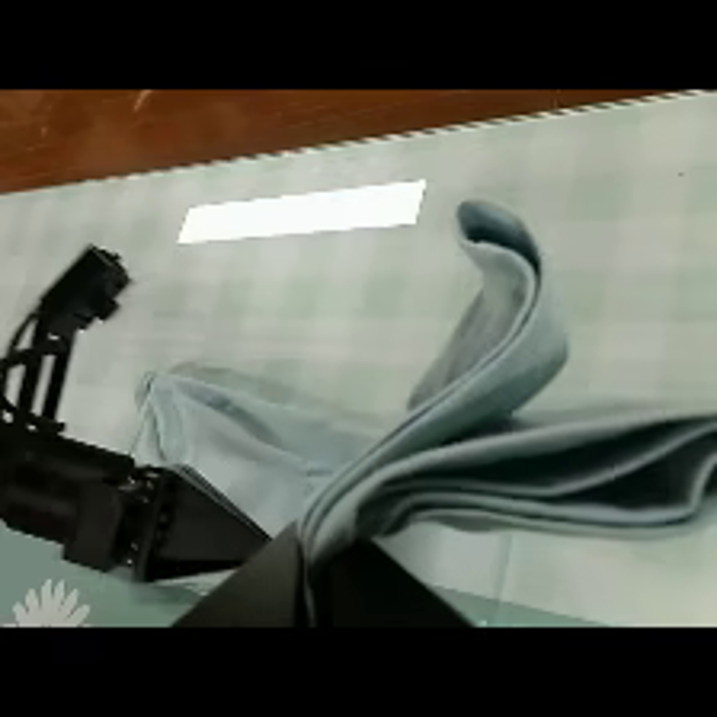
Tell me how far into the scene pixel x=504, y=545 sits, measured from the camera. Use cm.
Around 47.4 centimeters

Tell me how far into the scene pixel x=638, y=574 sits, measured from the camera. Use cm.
Around 42.8 centimeters

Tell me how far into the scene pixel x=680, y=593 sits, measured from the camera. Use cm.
Around 41.4 centimeters

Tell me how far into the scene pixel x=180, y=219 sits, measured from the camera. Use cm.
Around 77.1 centimeters

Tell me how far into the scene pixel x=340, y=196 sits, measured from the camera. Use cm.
Around 66.7 centimeters

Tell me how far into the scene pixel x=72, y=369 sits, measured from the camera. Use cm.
Around 77.0 centimeters

